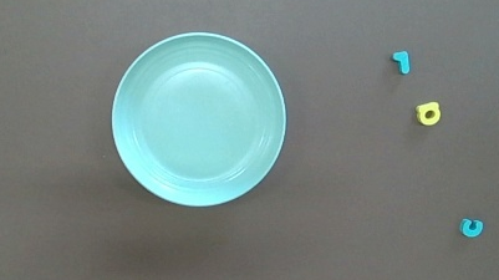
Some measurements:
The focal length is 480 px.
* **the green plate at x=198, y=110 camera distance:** 56.6 centimetres
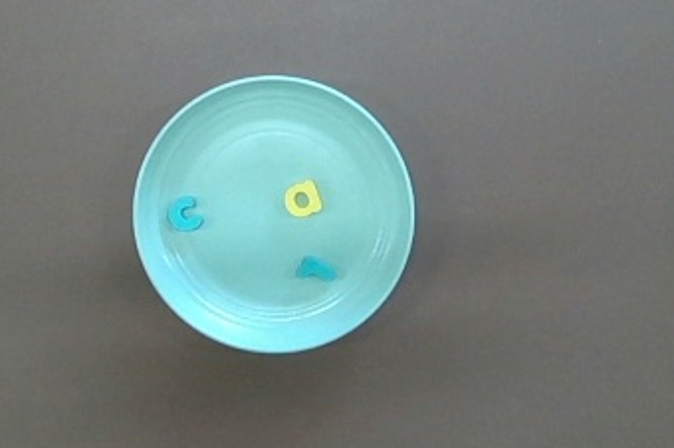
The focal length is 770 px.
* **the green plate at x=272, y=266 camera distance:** 56.4 centimetres
